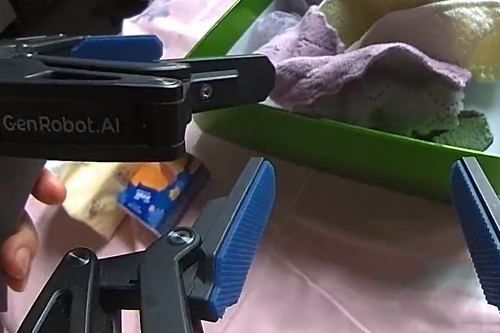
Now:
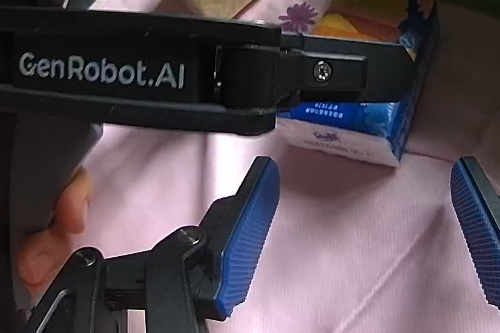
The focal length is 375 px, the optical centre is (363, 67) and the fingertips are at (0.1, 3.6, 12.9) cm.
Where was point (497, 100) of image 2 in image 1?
[283, 213]
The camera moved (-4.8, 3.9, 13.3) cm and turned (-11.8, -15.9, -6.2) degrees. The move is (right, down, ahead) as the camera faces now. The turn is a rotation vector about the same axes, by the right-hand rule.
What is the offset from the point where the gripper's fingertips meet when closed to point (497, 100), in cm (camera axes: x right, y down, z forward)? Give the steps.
Match in image 1: (283, 213)
Lens distortion: too large to triangulate
Depth by eye: about 14.8 cm
Right of the camera: about 5.5 cm
Down from the camera: about 1.4 cm
Offset = (right, down, depth) - fingertips = (5.5, 1.4, 14.8) - (0.1, 3.6, 12.9) = (5.4, -2.2, 1.9) cm
Between the fingers? no
